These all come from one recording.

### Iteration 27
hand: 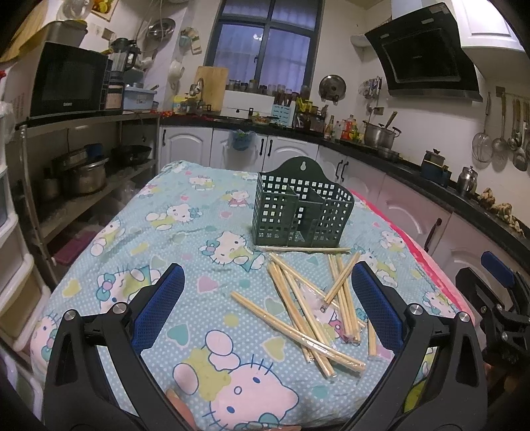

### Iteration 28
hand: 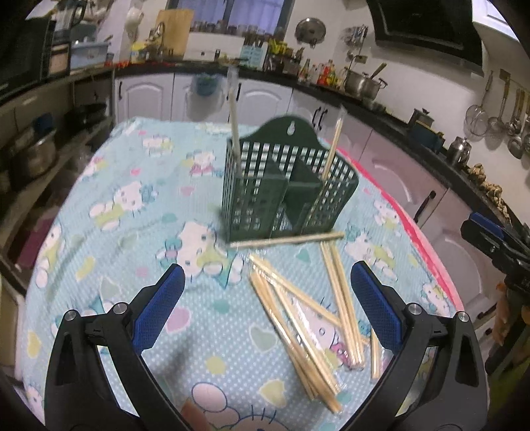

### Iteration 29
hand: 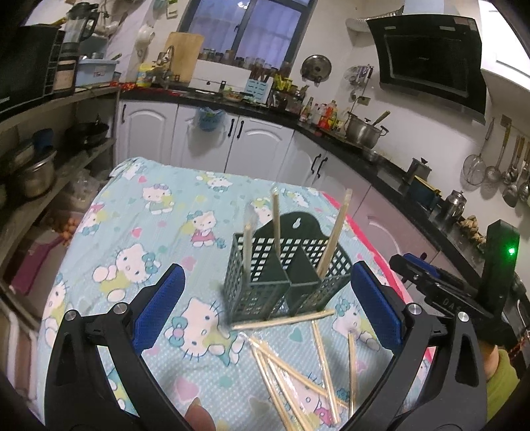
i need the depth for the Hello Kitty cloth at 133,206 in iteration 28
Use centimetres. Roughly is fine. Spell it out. Twenty-eight centimetres
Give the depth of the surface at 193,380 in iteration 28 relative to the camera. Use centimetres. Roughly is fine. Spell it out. Thirteen centimetres
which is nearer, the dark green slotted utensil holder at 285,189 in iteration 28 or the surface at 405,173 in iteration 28 The dark green slotted utensil holder at 285,189 in iteration 28
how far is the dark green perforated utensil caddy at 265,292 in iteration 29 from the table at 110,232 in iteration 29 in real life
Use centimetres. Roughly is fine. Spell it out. Thirty-two centimetres
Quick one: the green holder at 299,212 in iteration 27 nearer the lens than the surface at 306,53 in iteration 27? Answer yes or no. Yes
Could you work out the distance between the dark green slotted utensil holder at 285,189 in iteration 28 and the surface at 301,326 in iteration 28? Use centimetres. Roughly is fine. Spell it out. Sixteen centimetres
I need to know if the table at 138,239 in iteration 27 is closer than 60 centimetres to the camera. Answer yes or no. Yes
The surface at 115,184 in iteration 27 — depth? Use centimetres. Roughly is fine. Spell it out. Eighty-five centimetres
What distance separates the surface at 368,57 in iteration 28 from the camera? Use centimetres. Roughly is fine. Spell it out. One hundred fifteen centimetres
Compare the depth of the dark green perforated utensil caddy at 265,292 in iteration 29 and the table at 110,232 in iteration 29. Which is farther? The table
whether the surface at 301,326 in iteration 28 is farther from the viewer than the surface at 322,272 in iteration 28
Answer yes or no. No
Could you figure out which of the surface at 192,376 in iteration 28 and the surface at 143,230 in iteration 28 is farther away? The surface at 143,230 in iteration 28
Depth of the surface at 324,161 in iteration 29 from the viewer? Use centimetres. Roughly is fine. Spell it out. One hundred five centimetres
